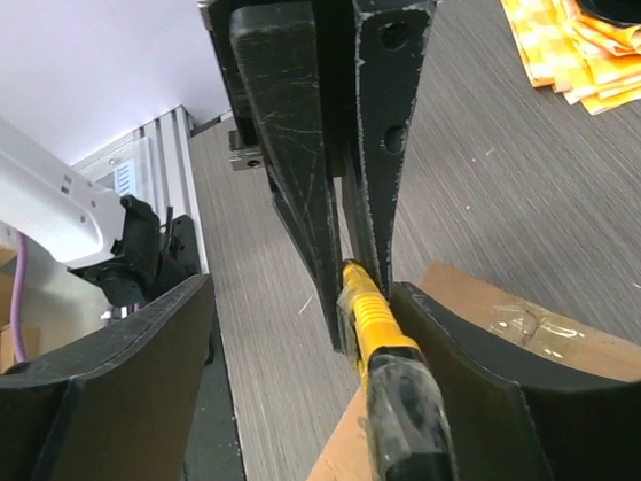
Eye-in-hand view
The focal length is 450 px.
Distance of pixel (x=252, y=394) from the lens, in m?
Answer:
0.437 metres
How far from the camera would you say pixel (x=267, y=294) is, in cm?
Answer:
48.1 centimetres
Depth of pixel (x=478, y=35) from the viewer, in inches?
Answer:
21.0 inches
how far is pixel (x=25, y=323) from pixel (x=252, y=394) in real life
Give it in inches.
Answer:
13.9 inches
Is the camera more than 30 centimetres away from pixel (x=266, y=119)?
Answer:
no
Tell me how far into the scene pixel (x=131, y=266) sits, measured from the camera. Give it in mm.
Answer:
400 millimetres
